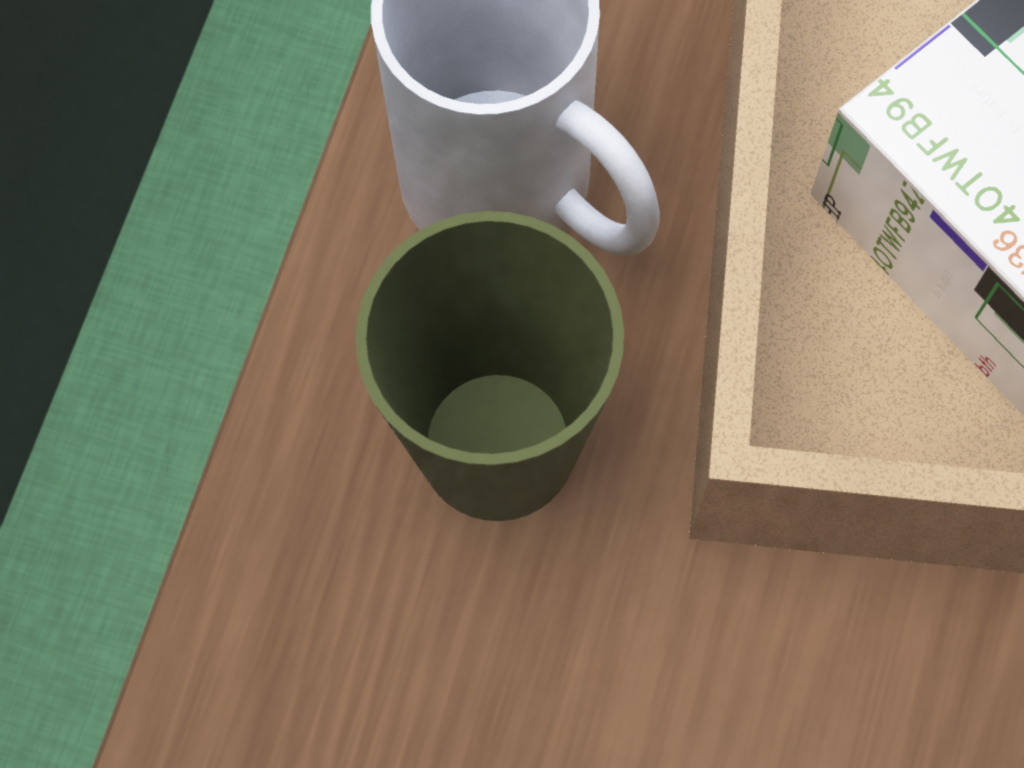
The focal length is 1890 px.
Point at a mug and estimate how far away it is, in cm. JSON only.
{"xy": [511, 136], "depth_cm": 55.0}
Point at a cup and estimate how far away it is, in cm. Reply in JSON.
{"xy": [491, 357], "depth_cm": 61.2}
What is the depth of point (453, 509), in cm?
61.5
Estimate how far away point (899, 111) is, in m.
0.581
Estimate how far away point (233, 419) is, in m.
0.626
